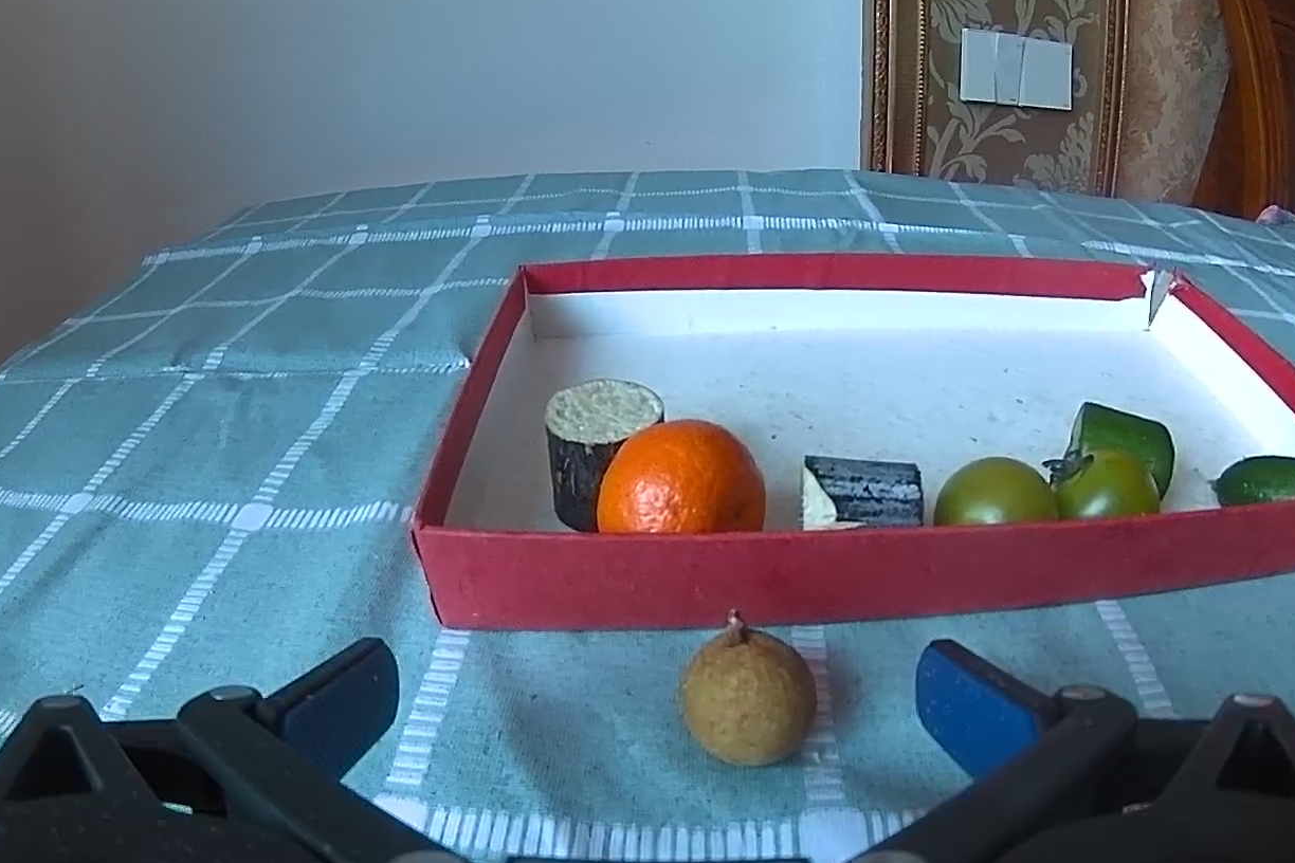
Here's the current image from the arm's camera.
Suppose a robot must pull the red box located at (1061, 326), not push it, so it ends up further off-centre in the image. Which side of the red box located at (1061, 326) should the gripper hold, right or left?
(a) left
(b) right
-> b
Of the two sideways gaps around the red box located at (1061, 326), is the gap to the left border the larger one?
(a) no
(b) yes
-> b
